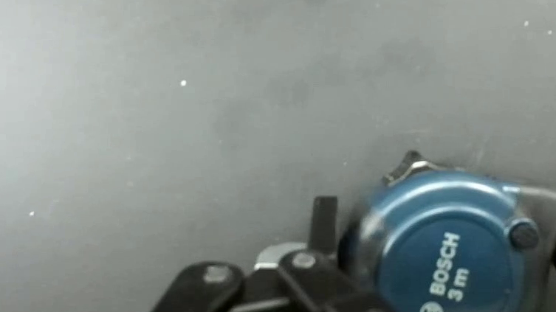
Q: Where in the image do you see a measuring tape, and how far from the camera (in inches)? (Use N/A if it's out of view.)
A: [452, 267], 6 in
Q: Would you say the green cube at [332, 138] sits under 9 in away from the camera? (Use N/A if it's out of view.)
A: N/A
